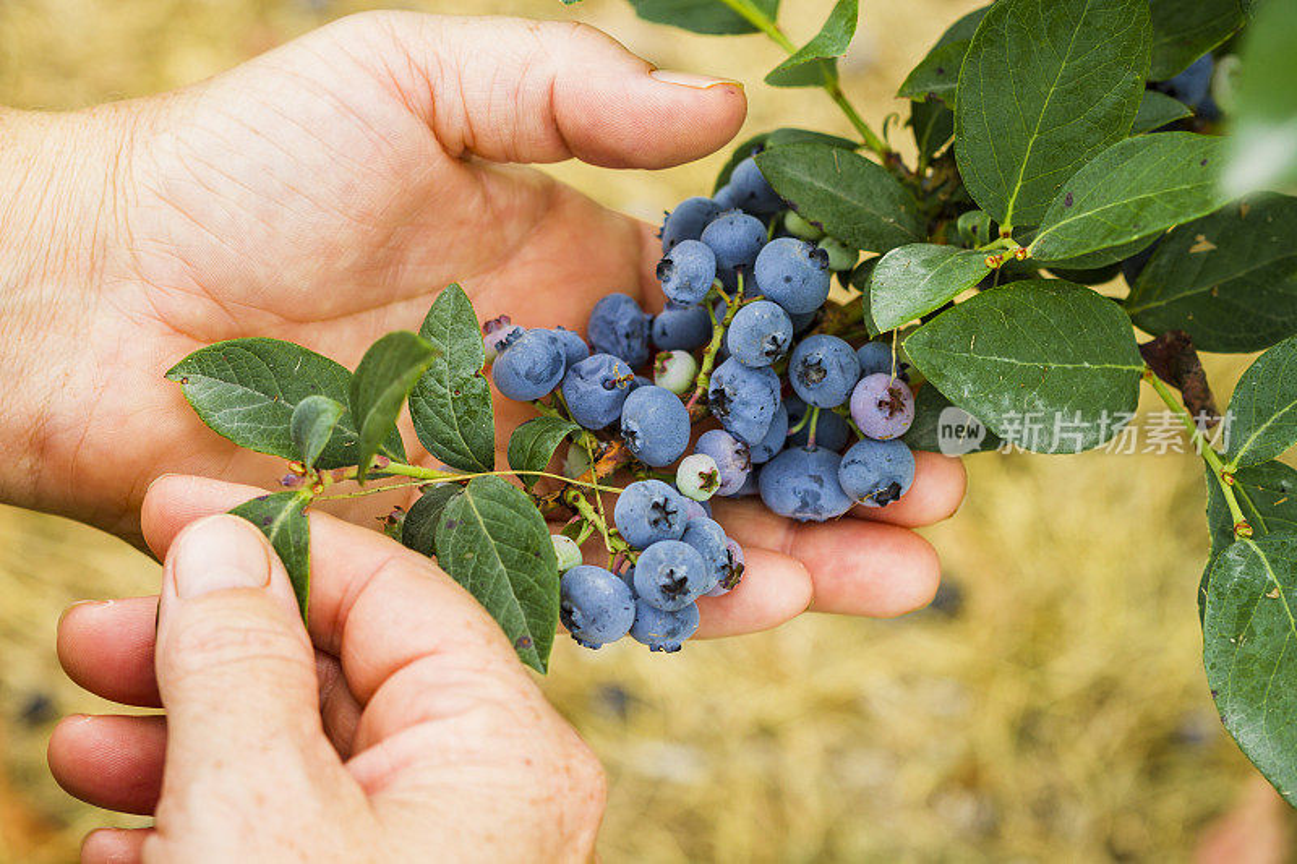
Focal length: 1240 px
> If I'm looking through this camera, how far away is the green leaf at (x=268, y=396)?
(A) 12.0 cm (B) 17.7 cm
B
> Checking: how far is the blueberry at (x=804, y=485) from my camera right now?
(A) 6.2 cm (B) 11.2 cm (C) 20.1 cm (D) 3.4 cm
C
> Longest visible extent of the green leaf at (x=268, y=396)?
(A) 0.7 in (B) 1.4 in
B
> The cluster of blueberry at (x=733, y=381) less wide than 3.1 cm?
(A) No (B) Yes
A
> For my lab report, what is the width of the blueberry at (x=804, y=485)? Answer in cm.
1.5 cm
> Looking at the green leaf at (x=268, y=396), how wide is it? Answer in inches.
0.6 in
